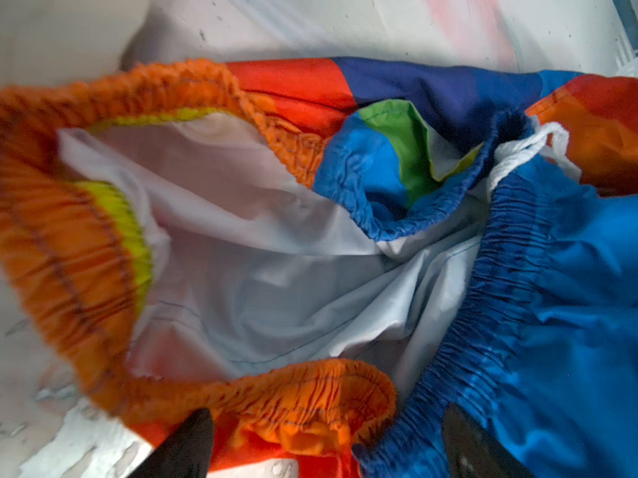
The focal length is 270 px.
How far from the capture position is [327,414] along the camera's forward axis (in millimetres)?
119

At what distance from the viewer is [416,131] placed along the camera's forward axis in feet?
0.546

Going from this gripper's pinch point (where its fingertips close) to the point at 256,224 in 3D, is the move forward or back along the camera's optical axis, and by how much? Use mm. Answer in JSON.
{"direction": "forward", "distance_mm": 35}

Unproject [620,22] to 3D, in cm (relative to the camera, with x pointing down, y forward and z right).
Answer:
(-26.4, 36.0, 39.3)

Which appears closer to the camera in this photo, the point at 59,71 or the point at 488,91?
the point at 59,71

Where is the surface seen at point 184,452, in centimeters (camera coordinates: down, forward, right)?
(5.5, 7.1, -3.7)

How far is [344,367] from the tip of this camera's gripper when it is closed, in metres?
0.035

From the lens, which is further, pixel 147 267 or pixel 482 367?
pixel 482 367

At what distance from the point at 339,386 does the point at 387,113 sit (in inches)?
5.43

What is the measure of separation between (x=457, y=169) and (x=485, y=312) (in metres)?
0.083

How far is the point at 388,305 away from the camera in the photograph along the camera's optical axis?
0.150 m

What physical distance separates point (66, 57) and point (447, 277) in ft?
0.614

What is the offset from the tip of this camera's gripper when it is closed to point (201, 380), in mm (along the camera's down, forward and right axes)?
(0, 24, -53)

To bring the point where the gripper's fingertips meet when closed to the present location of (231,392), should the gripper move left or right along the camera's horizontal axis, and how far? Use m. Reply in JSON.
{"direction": "left", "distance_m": 0.037}

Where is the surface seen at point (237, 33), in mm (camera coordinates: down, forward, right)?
(-83, 124, -35)

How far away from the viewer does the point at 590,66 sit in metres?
0.321

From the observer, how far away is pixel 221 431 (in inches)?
4.24

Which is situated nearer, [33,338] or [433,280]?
[33,338]

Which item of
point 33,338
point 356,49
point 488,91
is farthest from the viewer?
point 488,91

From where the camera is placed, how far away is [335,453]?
4.81 inches

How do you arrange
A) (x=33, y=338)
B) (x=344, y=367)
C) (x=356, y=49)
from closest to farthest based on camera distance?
(x=33, y=338) → (x=344, y=367) → (x=356, y=49)

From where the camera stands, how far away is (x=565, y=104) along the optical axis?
0.199 meters

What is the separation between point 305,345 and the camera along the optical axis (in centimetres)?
13.8

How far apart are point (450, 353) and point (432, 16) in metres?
0.199

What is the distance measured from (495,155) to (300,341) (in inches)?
6.21

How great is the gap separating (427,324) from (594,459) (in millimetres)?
86

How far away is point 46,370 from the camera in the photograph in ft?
0.305
